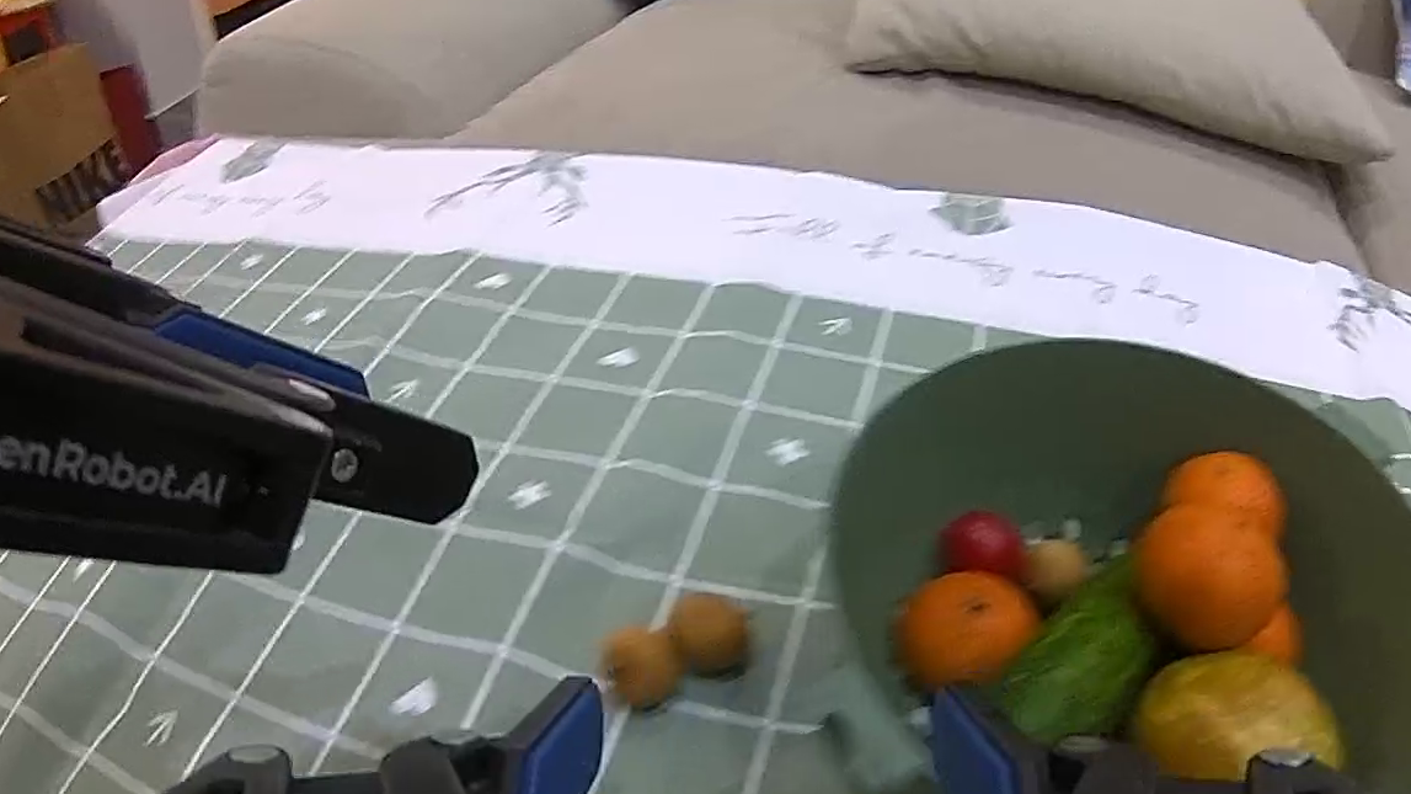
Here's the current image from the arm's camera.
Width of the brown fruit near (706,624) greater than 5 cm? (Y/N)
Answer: N
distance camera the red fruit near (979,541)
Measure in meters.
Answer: 0.307 m.
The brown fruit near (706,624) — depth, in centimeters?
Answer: I'd estimate 29.4 cm.
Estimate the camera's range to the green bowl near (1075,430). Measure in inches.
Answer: Looks like 12.5 in.
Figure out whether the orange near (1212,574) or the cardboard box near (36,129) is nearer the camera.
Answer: the orange
